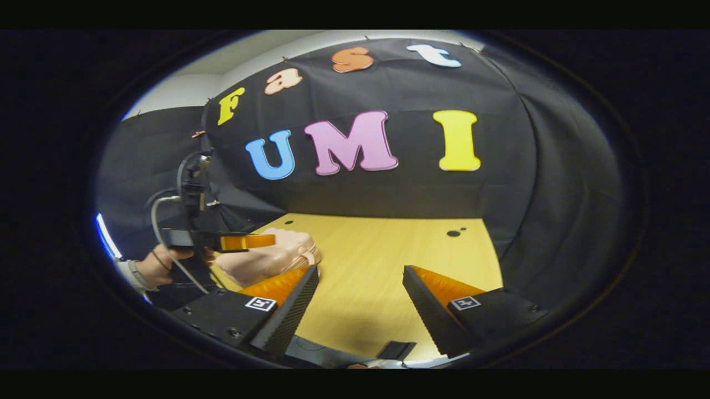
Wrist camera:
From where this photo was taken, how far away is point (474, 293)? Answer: About 8 cm
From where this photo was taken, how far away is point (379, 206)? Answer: About 77 cm
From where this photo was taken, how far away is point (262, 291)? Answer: About 9 cm
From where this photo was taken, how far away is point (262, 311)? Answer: About 6 cm
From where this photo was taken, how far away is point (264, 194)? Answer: About 91 cm
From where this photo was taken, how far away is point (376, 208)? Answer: About 78 cm
